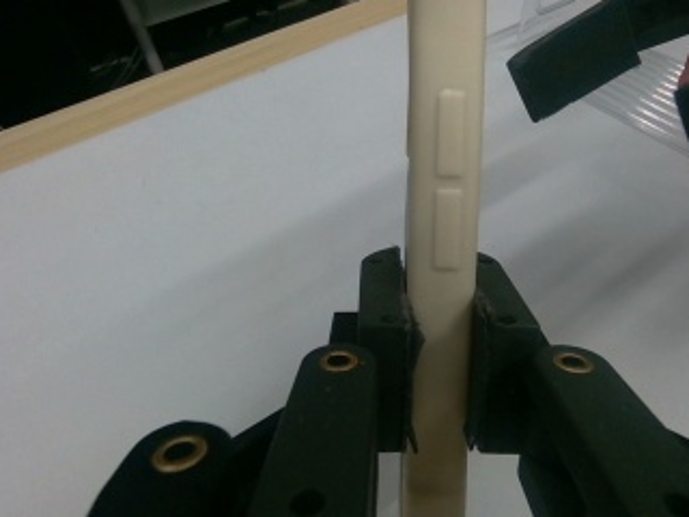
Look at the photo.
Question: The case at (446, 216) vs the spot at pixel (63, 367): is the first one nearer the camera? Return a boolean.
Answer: True

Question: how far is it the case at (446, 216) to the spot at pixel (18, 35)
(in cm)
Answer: 145.0 cm

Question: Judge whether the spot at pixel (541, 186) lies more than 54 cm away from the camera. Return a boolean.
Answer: False

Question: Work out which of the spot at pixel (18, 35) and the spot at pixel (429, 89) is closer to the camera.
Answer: The spot at pixel (429, 89)

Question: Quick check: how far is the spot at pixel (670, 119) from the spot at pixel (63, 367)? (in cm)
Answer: 36.8 cm

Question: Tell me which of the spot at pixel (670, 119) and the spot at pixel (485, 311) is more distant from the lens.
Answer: The spot at pixel (670, 119)

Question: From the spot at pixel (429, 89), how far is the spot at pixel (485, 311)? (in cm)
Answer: 3.9 cm

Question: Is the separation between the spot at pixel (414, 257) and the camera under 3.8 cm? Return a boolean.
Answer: False

